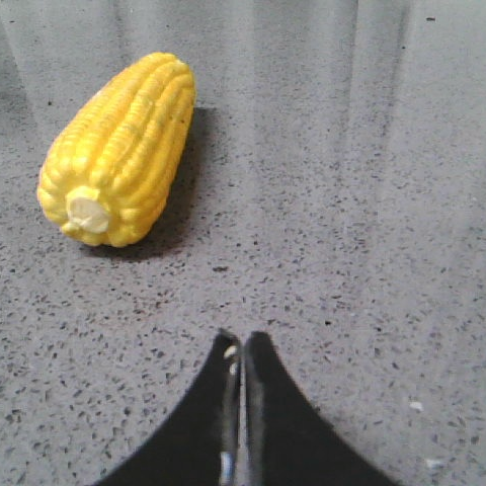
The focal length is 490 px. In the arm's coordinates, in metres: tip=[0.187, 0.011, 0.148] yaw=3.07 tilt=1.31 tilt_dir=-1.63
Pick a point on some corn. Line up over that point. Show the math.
Corn: at (108, 171)
Spot straight below the gripper: (251, 462)
Gap right in the image ≈ -0.049 m
Gap up in the image ≈ 0.090 m
Image right, in the arm's axes = (cos(yaw), sin(yaw)) = (cos(3.07), sin(3.07)) = (-0.997, 0.072)
Image up, in the arm's axes = (-sin(yaw), cos(yaw)) = (-0.072, -0.997)
Move = gap right × image right + gap up × image up = -0.049 × (-0.997, 0.072) + 0.090 × (-0.072, -0.997) = (0.042, -0.093) m
Target = tip + move = (0.187, 0.011) + (0.042, -0.093) = (0.229, -0.082) m
Length of the move = √(0.042² + (-0.093)²) = 0.102 m
Lined up already (within 0.02 m)? 0.102 ≥ 0.02, so no
